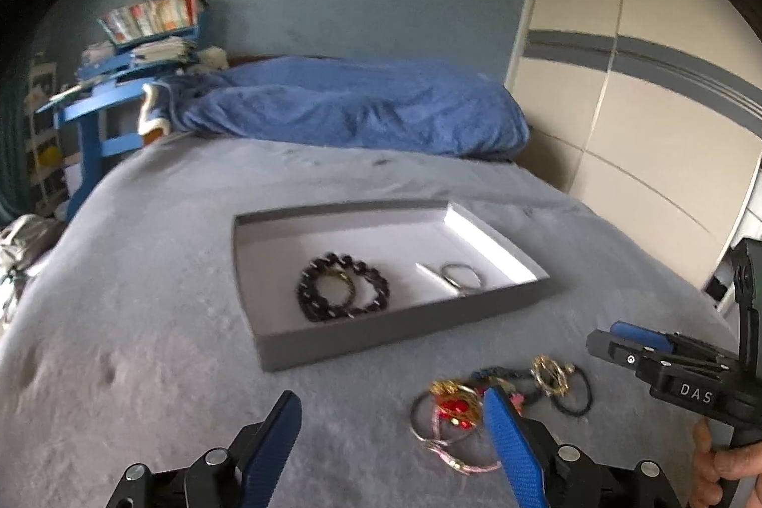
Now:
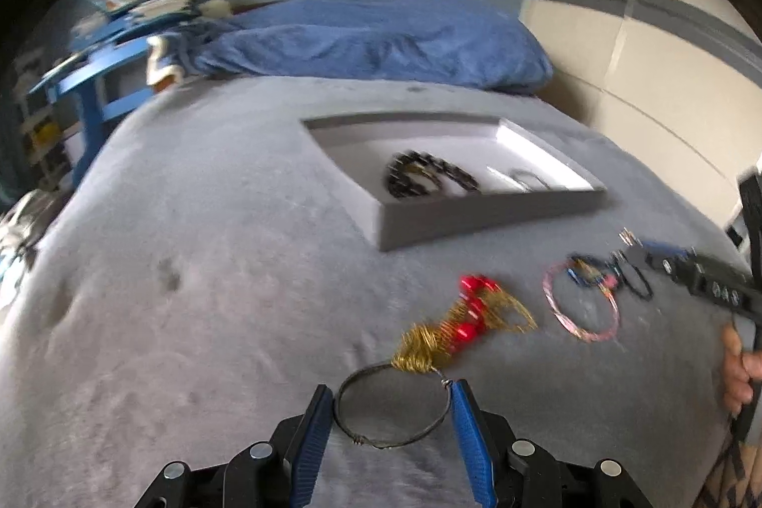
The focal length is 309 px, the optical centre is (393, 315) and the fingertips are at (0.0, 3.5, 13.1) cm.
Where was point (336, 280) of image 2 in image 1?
[225, 399]
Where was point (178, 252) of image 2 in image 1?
[116, 347]
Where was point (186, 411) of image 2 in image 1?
[105, 487]
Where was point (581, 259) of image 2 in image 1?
[492, 374]
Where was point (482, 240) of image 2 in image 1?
[381, 356]
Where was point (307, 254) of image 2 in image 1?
[209, 367]
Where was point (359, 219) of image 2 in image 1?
[253, 338]
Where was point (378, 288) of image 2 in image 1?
[257, 411]
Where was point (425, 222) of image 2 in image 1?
[312, 345]
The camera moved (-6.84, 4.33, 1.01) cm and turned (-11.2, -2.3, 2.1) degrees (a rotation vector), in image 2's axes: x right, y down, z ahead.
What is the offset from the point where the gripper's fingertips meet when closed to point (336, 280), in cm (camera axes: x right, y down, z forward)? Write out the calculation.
In image 1: (225, 399)
Lens distortion: too large to triangulate
Estimated depth: about 17.6 cm
Right of the camera = (x - centre x) * depth / focal length = (336 - 393) * 17.6 / 309 = -3.2 cm
Down from the camera = (y - centre y) * depth / focal length = (280 - 315) * 17.6 / 309 = -2.0 cm
From the fingertips = (right, down, depth) - fingertips = (-3.2, -2.0, 17.6) - (0.0, 3.5, 13.1) = (-3.2, -5.5, 4.5) cm
Between the fingers? no
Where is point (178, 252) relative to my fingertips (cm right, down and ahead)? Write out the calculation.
In image 1: (116, 347)
Lens distortion: too large to triangulate
Estimated depth: about 17.5 cm
Right of the camera: about -15.1 cm
Down from the camera: about -4.5 cm
From the fingertips = (right, down, depth) - fingertips = (-15.1, -4.5, 17.5) - (0.0, 3.5, 13.1) = (-15.1, -8.0, 4.4) cm
Between the fingers? no
